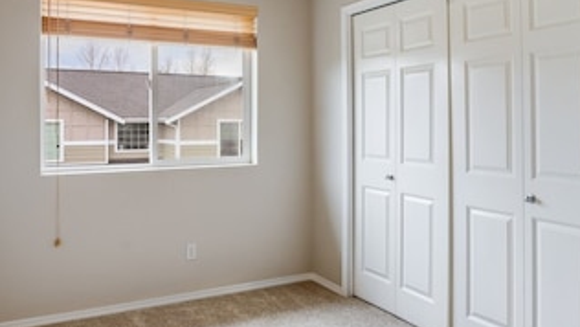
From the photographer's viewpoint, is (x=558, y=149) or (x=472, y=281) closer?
(x=558, y=149)

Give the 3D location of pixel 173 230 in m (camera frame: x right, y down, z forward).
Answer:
(-0.85, 0.48, 3.85)

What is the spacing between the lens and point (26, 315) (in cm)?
341

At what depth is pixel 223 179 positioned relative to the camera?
4.00m

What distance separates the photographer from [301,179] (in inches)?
170

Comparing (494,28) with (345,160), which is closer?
(494,28)

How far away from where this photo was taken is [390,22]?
3507 millimetres

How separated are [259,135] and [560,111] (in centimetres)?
225

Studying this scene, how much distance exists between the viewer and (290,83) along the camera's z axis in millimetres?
4214

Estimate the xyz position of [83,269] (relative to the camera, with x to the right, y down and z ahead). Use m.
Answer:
(-1.38, 0.70, 3.56)

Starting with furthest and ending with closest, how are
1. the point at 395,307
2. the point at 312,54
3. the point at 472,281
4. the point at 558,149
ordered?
the point at 312,54 → the point at 395,307 → the point at 472,281 → the point at 558,149

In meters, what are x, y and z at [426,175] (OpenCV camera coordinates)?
(0.85, 0.07, 3.28)

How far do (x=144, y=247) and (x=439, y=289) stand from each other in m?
2.02

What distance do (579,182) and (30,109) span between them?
10.3 feet

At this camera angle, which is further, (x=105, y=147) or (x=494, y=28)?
(x=105, y=147)

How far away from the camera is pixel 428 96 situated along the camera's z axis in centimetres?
323

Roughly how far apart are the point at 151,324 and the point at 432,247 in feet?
6.12

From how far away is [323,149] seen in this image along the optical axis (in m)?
4.21

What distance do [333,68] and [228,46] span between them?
827 mm

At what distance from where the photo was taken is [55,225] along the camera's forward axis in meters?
3.46

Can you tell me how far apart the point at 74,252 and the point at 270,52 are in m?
2.03

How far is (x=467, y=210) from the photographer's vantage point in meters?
3.02

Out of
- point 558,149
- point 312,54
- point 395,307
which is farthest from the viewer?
point 312,54
